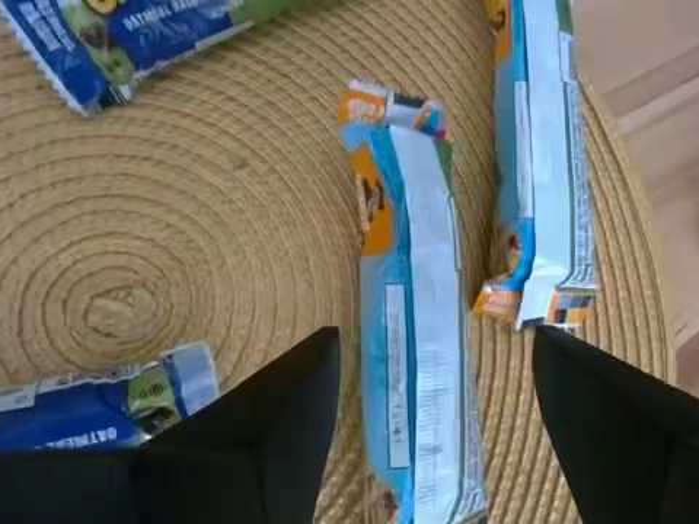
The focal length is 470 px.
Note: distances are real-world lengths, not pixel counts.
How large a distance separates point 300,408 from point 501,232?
0.342 ft

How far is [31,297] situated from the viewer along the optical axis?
12.8 centimetres

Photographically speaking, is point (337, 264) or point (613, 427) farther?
point (337, 264)

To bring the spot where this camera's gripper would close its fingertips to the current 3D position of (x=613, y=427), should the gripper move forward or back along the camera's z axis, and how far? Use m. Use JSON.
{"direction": "back", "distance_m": 0.040}

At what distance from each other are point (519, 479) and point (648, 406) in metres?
0.095

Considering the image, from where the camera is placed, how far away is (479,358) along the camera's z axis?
0.151 meters

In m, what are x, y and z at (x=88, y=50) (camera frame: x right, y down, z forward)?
(-0.073, -0.059, 0.138)

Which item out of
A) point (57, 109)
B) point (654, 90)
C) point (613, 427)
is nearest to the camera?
point (613, 427)

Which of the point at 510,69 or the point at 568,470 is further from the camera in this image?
the point at 510,69

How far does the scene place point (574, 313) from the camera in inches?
6.16

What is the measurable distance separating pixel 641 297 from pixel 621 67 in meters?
0.102

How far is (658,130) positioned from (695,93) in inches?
1.35

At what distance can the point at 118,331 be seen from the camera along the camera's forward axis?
0.423ft

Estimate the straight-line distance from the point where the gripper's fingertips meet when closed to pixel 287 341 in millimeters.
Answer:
49

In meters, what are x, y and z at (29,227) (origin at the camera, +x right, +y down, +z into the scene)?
(-0.083, -0.009, 0.131)

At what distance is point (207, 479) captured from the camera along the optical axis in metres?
0.047

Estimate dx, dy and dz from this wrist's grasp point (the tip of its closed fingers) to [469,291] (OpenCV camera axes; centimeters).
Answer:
(2.0, -0.9, 4.8)

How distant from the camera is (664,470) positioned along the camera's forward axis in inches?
2.24

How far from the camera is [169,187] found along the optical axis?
5.54 inches

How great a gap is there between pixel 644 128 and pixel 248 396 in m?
0.200

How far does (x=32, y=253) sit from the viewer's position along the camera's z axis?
0.130 metres

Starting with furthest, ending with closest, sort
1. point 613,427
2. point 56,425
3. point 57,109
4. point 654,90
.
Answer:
point 654,90 → point 57,109 → point 56,425 → point 613,427

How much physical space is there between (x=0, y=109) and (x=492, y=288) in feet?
0.489

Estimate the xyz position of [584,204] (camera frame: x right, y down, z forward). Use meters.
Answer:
(0.079, -0.019, 0.153)

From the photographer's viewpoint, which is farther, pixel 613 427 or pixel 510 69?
pixel 510 69

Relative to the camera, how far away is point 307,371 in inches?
3.17

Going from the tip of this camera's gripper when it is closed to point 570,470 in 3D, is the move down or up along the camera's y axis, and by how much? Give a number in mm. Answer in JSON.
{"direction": "down", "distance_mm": 20}
